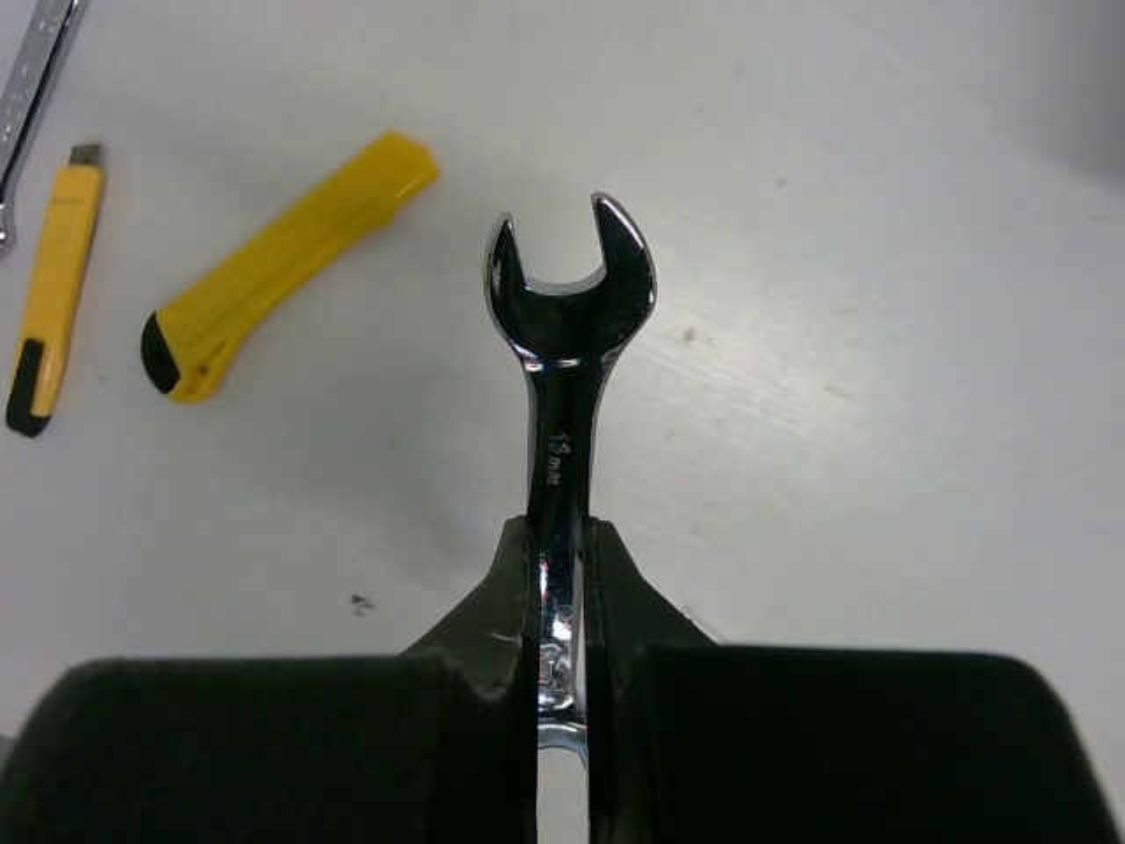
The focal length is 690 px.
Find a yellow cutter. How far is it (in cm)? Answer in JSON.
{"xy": [194, 338], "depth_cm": 23.9}
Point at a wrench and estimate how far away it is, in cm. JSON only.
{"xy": [568, 333], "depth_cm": 12.0}
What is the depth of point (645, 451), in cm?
26.6
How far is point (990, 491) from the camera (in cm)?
27.6
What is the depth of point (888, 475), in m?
0.273
